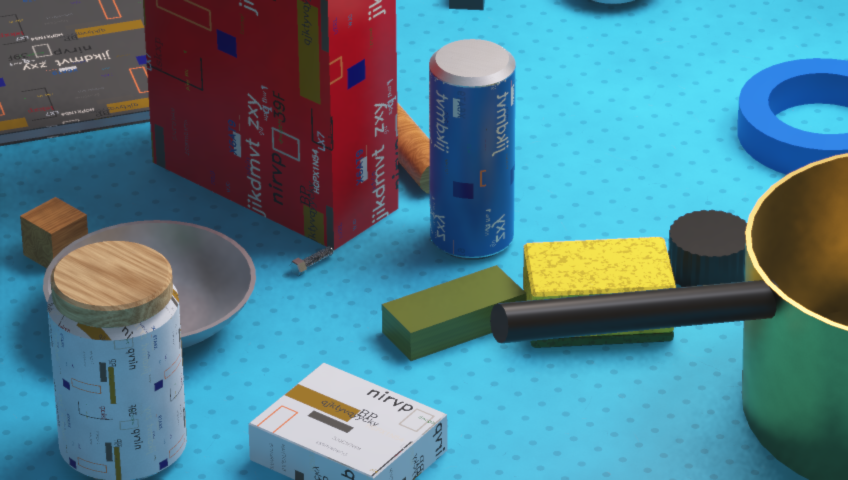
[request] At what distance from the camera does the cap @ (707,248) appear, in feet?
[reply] The camera is separated from the cap @ (707,248) by 6.9 feet.
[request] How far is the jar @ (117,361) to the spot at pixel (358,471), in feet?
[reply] Straight-line distance, the jar @ (117,361) to the spot at pixel (358,471): 0.5 feet.
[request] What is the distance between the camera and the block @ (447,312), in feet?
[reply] The scene depth at the block @ (447,312) is 6.8 feet.
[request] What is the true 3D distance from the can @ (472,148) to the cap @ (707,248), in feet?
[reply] The distance of the can @ (472,148) from the cap @ (707,248) is about 0.5 feet.
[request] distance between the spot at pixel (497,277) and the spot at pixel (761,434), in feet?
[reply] The real-world distance between the spot at pixel (497,277) and the spot at pixel (761,434) is approximately 0.7 feet.
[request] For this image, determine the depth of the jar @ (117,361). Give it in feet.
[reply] Looking through the camera, the jar @ (117,361) is about 6.3 feet away.
